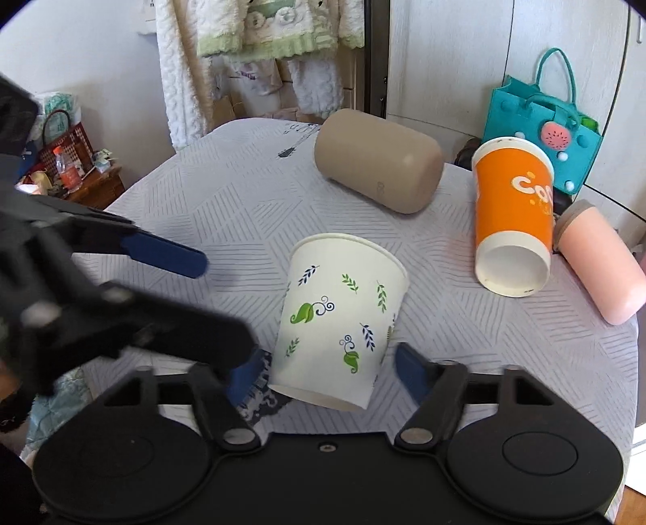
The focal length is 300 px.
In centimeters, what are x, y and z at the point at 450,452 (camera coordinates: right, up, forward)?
(2.4, -3.3, 4.7)

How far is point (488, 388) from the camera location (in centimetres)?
7.7

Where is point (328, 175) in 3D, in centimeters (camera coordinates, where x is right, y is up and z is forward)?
(0.3, 10.6, 28.7)

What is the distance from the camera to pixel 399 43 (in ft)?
2.196

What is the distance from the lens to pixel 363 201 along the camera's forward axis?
283mm

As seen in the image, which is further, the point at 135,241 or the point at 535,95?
the point at 535,95

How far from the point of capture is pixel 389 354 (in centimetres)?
18.6

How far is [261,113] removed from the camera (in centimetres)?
127.8

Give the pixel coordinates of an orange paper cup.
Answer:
[513, 218]

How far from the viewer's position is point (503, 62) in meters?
0.556

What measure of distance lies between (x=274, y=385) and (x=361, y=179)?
0.192 meters

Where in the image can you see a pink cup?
(602, 263)

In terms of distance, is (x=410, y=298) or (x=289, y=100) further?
(x=289, y=100)

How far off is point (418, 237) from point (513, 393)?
0.655ft

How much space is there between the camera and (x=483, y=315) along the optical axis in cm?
20.1

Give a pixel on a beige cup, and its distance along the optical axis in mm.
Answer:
(378, 162), 231 mm

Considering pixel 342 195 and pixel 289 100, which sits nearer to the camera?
pixel 342 195

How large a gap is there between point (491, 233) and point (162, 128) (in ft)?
5.042

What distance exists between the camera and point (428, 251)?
240mm

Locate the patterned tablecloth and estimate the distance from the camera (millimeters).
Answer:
[226,202], 292 millimeters

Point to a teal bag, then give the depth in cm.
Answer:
(543, 125), 47.7 cm

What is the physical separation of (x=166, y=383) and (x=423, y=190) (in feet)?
0.764
